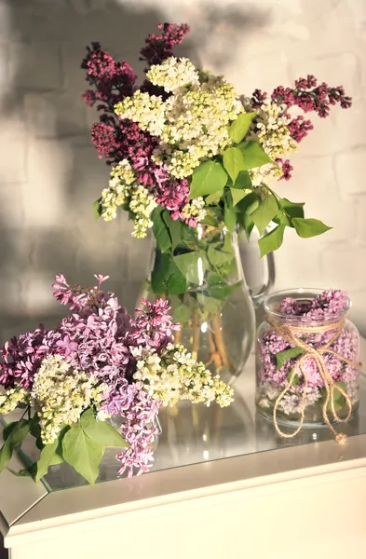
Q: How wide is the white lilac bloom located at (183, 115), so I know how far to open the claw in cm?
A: Approx. 12cm
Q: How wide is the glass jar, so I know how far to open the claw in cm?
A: Approx. 13cm
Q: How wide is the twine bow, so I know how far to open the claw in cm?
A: Approx. 9cm
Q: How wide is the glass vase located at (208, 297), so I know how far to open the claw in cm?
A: Approx. 18cm
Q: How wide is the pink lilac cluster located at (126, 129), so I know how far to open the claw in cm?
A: Approx. 10cm
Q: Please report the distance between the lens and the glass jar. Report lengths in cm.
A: Approx. 161cm
